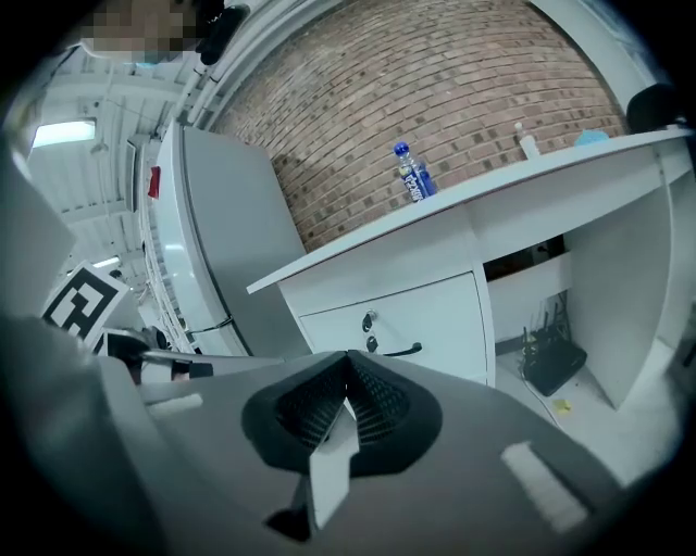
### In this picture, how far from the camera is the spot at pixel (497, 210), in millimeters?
145

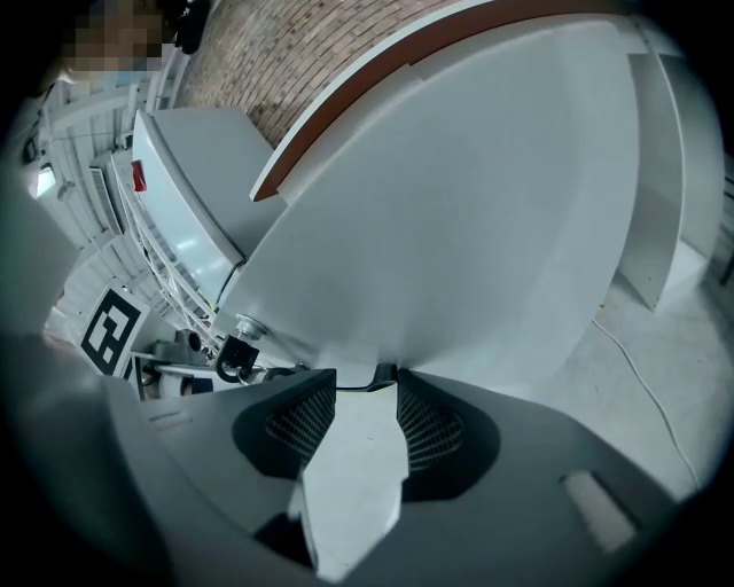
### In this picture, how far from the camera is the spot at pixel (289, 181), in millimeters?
290

